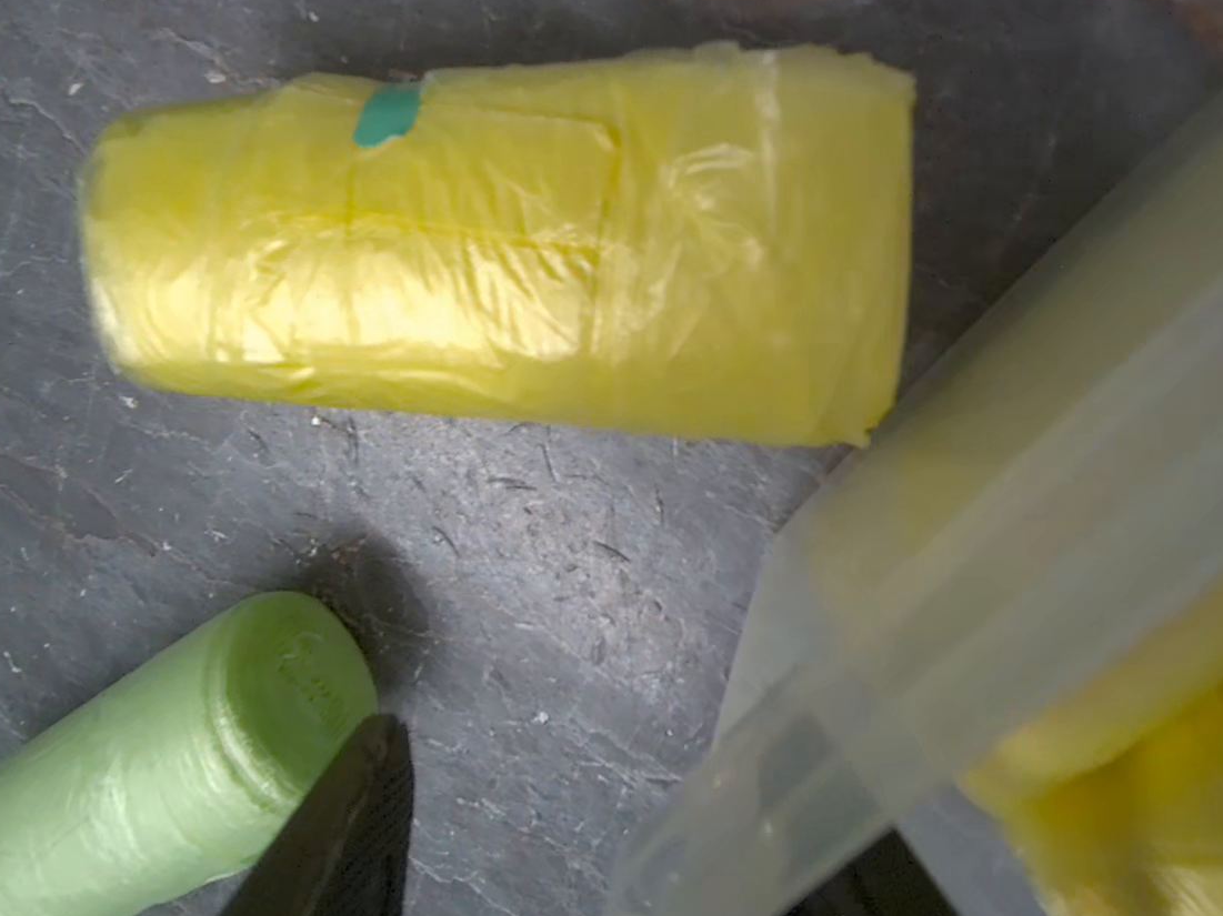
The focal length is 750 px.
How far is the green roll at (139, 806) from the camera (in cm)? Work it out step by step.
True span ≈ 4.8 cm
Edge pixels: (76, 711), (195, 889)
Apparent span = √((195 - 76)² + (889 - 711)²) = 214 px
Distance = focal length × true span / apparent span = 750 × 4.8 / 214 = 16.8 cm
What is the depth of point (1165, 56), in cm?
12.7
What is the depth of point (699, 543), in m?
0.167
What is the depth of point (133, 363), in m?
0.139
